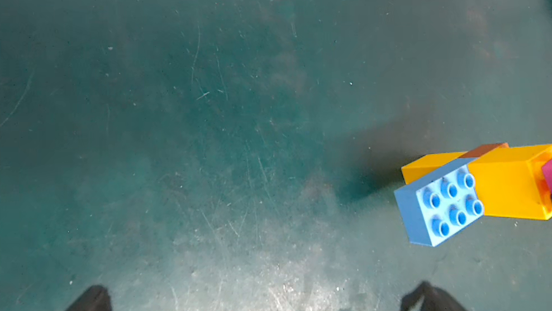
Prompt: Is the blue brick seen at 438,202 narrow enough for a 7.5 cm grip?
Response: yes

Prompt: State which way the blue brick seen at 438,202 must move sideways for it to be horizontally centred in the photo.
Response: left

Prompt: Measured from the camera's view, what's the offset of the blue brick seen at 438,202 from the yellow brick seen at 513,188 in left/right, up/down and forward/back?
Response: 4.0 cm to the left / 0.8 cm down / 0.4 cm forward

